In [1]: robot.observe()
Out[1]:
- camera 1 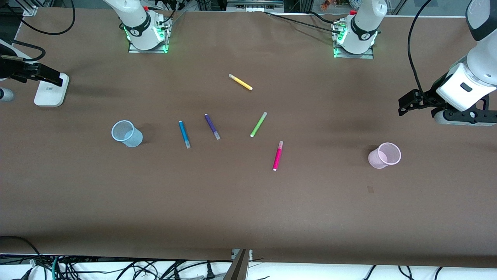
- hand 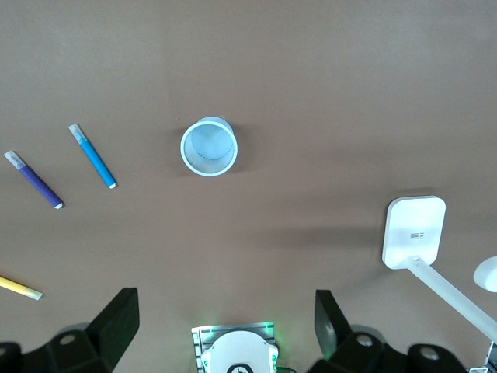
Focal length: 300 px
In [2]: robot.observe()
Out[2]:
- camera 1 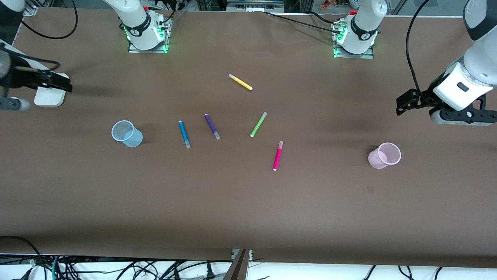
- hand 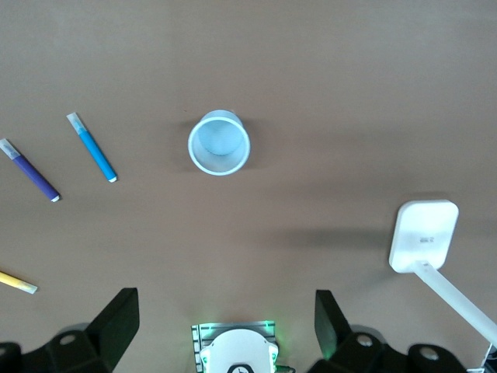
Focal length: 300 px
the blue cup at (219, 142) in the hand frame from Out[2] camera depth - 540 millimeters
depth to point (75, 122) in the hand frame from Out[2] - 511 millimeters
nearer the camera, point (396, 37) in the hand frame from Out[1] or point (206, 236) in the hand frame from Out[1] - point (396, 37) in the hand frame from Out[1]
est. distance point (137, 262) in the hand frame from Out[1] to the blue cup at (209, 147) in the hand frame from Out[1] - 299 millimeters
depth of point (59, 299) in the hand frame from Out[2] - 650 millimeters
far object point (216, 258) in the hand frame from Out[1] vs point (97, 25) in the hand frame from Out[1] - point (216, 258) in the hand frame from Out[1]
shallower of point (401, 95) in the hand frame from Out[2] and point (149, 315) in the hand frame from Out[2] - point (401, 95) in the hand frame from Out[2]
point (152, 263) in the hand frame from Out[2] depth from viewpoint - 630 millimeters
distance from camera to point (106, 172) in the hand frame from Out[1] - 574 millimeters
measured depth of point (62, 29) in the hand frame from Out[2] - 462 millimeters
